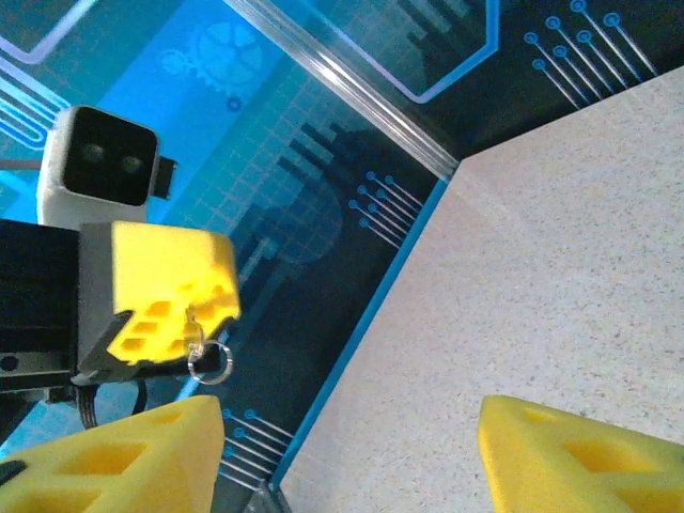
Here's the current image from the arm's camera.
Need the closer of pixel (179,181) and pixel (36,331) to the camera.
pixel (36,331)
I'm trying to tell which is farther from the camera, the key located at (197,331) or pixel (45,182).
pixel (45,182)
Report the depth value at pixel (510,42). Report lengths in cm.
59.6
